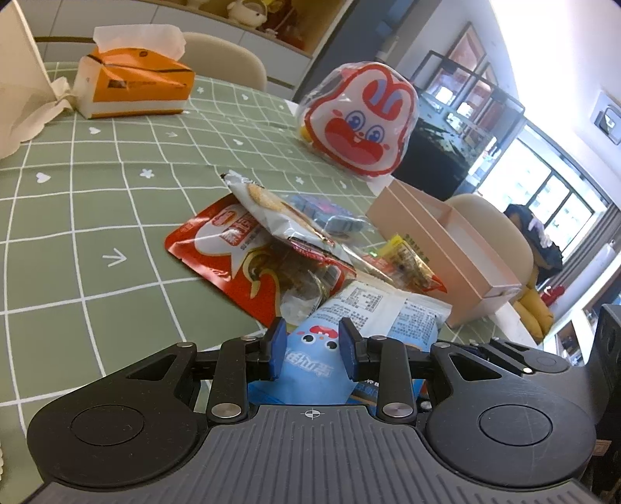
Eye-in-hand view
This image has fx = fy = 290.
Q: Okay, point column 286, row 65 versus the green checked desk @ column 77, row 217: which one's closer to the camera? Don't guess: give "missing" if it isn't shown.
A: green checked desk @ column 77, row 217
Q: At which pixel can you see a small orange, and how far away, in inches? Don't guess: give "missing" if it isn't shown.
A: missing
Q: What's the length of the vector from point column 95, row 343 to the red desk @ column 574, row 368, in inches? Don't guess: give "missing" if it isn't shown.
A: missing
